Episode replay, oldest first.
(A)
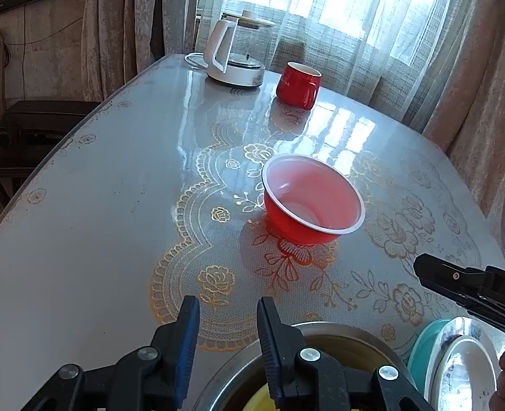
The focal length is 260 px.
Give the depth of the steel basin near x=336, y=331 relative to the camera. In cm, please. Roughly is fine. approx. 16cm
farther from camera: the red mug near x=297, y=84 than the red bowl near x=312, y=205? yes
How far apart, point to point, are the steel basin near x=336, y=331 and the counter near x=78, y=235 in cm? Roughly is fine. approx. 24cm
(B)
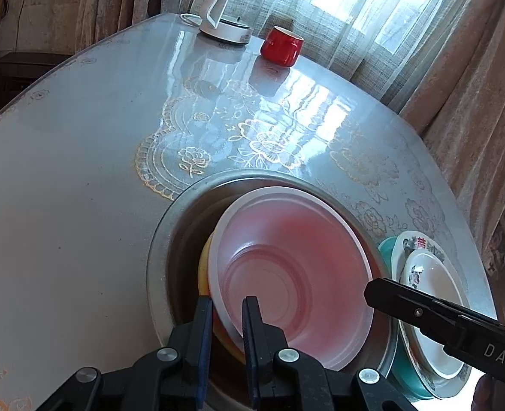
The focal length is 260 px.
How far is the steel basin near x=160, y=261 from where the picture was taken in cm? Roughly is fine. approx. 12cm
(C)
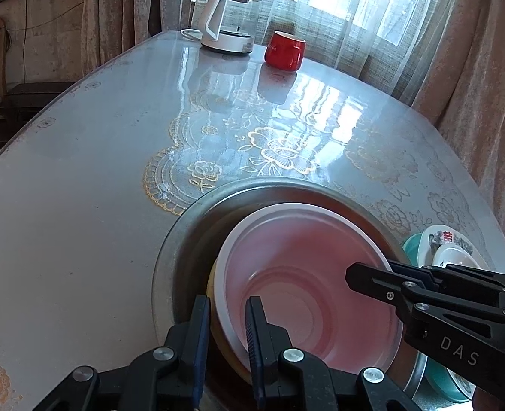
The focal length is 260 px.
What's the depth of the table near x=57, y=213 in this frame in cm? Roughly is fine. approx. 18cm
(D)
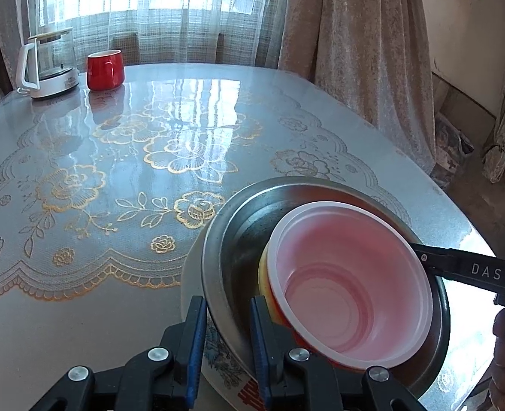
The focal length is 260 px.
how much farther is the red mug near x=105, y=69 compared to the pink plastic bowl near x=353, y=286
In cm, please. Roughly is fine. approx. 27cm
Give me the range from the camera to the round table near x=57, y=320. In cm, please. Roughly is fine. approx. 14cm
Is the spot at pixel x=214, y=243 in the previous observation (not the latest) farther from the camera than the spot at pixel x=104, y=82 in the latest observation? no
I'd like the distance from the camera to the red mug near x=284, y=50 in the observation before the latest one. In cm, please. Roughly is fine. approx. 53cm
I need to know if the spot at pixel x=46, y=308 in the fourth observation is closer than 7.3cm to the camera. no
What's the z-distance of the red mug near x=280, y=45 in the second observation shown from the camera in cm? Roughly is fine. approx. 53cm
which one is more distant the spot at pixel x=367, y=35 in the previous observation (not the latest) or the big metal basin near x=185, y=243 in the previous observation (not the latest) the spot at pixel x=367, y=35 in the previous observation (not the latest)
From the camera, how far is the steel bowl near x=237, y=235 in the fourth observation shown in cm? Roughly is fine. approx. 15cm
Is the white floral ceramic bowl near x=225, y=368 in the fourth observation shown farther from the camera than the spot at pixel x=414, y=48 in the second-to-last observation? no
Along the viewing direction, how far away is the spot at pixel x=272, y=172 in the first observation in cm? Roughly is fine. approx. 28cm
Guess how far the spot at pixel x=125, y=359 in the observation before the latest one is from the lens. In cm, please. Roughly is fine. approx. 12cm
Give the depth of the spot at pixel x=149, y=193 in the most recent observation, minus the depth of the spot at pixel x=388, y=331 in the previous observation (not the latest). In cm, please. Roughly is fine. 13cm
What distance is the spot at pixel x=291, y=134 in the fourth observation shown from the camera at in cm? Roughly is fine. approx. 44cm
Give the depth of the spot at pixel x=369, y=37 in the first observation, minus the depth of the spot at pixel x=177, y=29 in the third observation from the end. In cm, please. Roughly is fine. 28cm
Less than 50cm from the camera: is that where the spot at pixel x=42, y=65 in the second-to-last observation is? no
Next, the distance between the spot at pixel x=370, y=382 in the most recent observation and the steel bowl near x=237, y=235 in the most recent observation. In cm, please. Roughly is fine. approx. 11cm
